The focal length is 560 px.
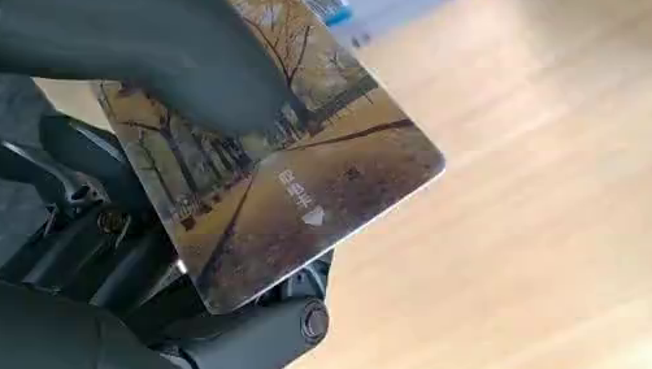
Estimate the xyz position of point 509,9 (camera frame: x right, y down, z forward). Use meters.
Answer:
(0.067, -0.065, 0.215)

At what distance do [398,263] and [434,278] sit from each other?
2.0 centimetres

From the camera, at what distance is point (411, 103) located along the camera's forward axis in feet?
0.728

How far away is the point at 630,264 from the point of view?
281 millimetres

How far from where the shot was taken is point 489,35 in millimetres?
218

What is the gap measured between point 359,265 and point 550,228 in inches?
3.48

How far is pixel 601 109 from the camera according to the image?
24.2 cm

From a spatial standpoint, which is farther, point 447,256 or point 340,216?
point 447,256

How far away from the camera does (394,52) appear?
0.211 metres

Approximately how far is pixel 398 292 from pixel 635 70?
0.134 metres

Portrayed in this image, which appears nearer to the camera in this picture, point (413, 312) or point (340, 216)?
point (340, 216)

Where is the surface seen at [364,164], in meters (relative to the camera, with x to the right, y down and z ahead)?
(0.008, -0.004, 0.123)

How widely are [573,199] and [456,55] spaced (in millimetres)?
91

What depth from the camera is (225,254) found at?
118 millimetres

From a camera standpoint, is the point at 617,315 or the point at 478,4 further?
the point at 617,315

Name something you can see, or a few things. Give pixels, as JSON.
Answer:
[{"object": "card", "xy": [283, 178]}]

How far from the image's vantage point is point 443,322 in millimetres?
272

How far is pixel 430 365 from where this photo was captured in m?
0.282
